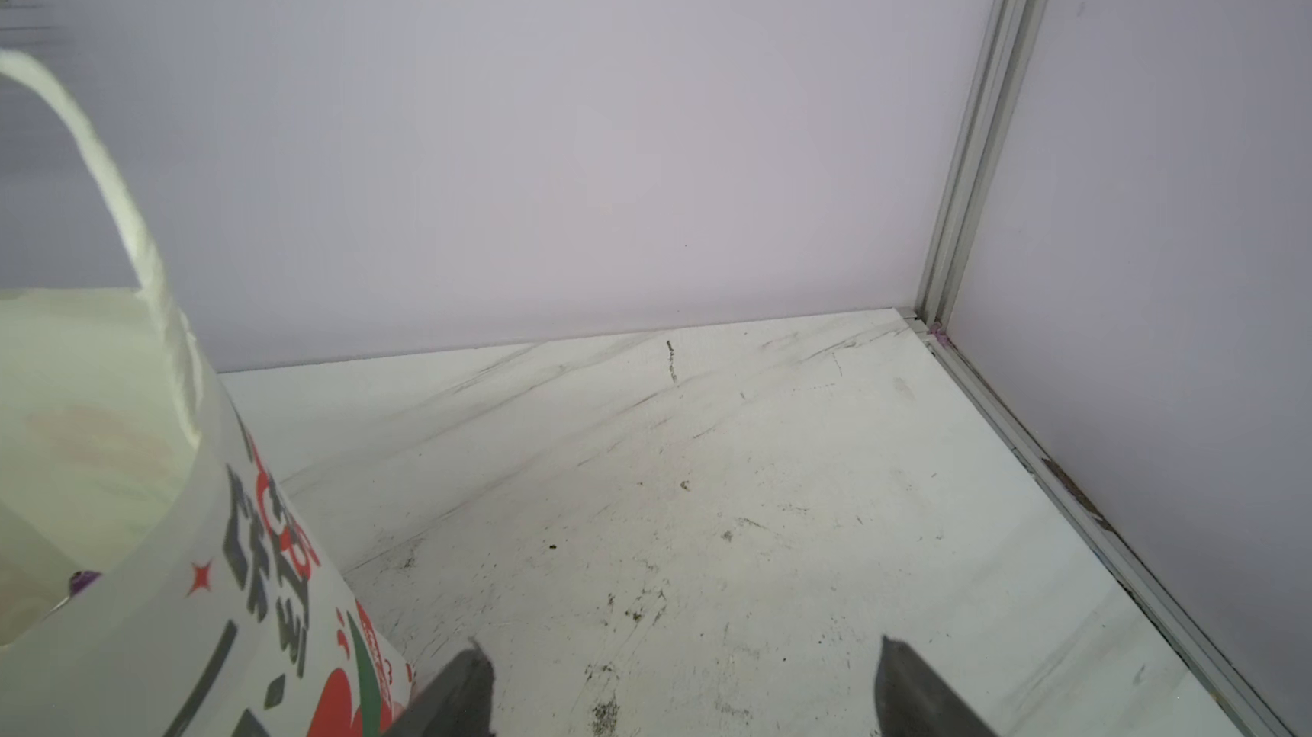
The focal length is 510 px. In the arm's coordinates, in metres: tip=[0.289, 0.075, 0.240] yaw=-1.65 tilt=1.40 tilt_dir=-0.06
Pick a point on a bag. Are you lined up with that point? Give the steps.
Bag: at (168, 704)
Where the gripper would land, going straight down: below the image
Offset right in the image ~ -0.098 m
Offset up in the image ~ 0.000 m
Image right, in the arm's axes = (cos(yaw), sin(yaw)) = (cos(-1.65), sin(-1.65)) = (-0.079, -0.997)
Image up, in the arm's axes = (-sin(yaw), cos(yaw)) = (0.997, -0.079)
Move = offset right * image right + offset up * image up = -0.098 * (-0.079, -0.997) + 0.000 * (0.997, -0.079) = (0.008, 0.098) m
Target = tip + move = (0.289, 0.075) + (0.008, 0.098) = (0.297, 0.173) m
Length of the move = sqrt(0.008**2 + 0.098**2) = 0.098 m
Lined up (within 0.02 m)? 0.098 >= 0.02, so no
